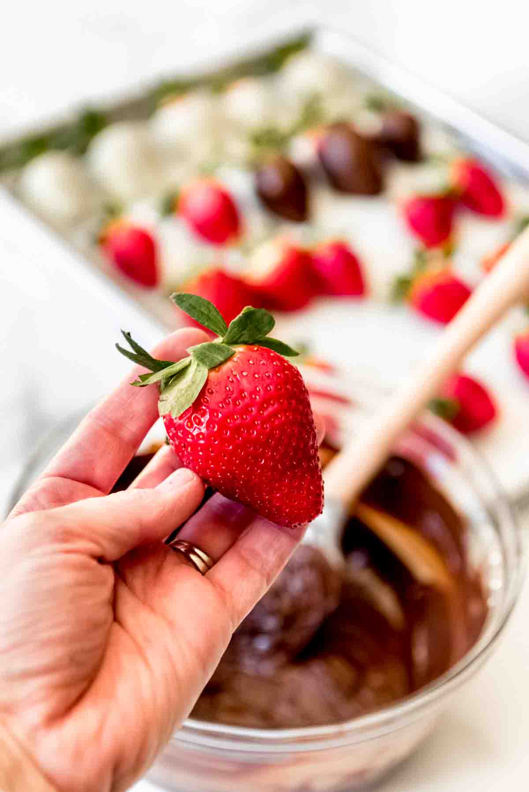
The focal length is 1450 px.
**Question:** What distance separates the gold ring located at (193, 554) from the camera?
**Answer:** 37.6 centimetres

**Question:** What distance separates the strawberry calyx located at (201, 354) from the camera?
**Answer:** 34.5 centimetres

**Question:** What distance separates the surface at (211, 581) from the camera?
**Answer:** 36.9 centimetres

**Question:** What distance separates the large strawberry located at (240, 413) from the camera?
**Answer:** 34.4 centimetres

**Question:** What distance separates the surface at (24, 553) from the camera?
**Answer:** 33.6 centimetres

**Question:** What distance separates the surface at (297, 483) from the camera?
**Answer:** 35.6 centimetres

